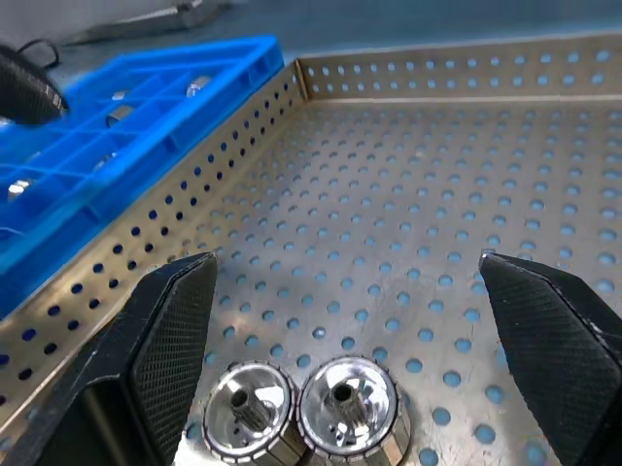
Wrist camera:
**Question:** Determine the distance from the point at (x=328, y=385) to the point at (x=239, y=437). Answer in metres. Format: JSON
**Answer:** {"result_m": 0.04}

**Question:** Tell me the distance from the viewpoint to the point at (x=490, y=436). Answer in metres. Format: JSON
**Answer:** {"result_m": 0.13}

**Question:** The point at (x=239, y=437) vs the point at (x=201, y=277), which is nearer the lens? Format: JSON
**Answer:** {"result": "point at (x=201, y=277)"}

**Question:** Estimate the distance from the camera to the point at (x=328, y=385). Answer in metres. Format: JSON
**Answer:** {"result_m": 0.14}

